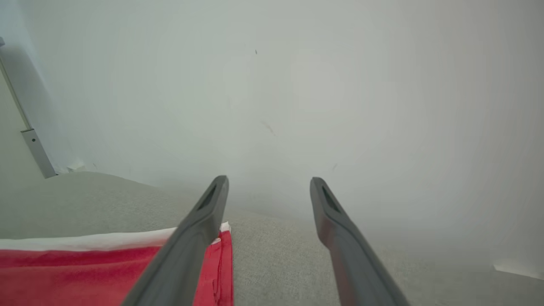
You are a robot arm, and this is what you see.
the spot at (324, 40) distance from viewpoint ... 39 cm
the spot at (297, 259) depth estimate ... 23 cm
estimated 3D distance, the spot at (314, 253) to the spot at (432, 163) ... 33 cm
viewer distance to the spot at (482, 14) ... 28 cm
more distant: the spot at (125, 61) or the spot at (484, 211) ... The spot at (125, 61)
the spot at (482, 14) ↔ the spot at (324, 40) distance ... 24 cm
